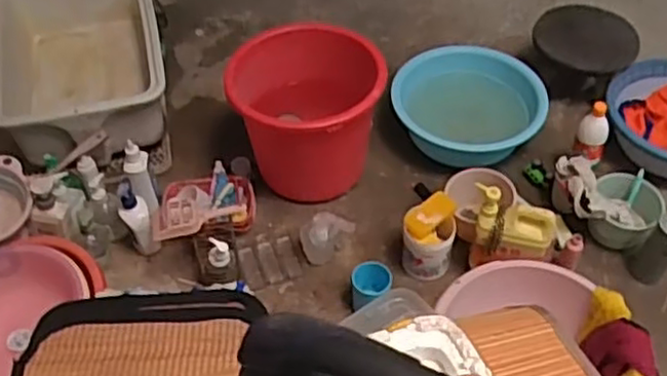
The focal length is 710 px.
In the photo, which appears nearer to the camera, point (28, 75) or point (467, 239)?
point (467, 239)

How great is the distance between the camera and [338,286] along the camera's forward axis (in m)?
1.559

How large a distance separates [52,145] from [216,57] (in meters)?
0.692

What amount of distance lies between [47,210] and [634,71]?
1.537 m

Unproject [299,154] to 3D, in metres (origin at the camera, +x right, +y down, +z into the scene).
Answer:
(-0.077, -0.075, 1.606)

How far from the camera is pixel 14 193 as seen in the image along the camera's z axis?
1567 mm

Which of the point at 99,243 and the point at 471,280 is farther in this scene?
the point at 99,243

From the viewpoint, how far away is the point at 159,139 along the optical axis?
5.991 ft

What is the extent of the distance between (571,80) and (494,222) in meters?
0.778

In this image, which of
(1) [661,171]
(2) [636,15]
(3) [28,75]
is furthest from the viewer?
(2) [636,15]

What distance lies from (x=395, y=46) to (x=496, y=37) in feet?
1.034

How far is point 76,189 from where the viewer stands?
159.3 centimetres

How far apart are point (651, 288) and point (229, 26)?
149.8 cm

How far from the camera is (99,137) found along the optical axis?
170.0cm

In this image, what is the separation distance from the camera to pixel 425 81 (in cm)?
183.1

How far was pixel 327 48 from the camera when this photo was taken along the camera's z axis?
165.5 centimetres

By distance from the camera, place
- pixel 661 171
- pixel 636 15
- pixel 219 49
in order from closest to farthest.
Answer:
pixel 661 171
pixel 219 49
pixel 636 15

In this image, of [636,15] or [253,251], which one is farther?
[636,15]

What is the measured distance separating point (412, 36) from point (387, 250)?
92.7cm

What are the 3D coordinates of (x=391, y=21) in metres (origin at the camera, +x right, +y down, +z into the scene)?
(0.192, -0.551, 2.359)

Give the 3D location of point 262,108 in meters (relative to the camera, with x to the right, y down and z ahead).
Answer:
(-0.168, -0.188, 1.685)

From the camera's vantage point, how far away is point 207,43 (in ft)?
7.434

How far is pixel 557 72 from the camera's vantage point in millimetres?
2033
